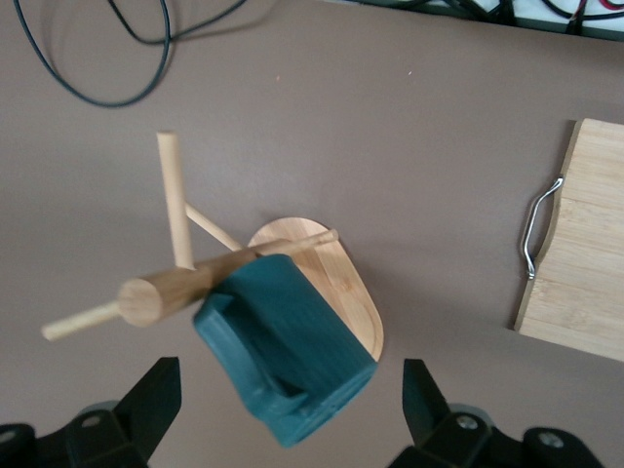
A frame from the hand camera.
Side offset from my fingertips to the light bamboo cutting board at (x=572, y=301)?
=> Right by 287 mm
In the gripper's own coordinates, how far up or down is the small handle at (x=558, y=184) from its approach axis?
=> Up by 98 mm
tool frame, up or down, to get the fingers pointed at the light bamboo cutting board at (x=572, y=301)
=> Down
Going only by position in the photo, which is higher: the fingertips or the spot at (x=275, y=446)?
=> The fingertips
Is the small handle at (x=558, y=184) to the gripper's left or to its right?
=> Right
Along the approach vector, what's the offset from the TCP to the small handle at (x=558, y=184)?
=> 250 mm
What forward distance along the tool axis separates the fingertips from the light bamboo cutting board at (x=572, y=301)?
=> 238 mm
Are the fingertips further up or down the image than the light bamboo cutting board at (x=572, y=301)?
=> Down
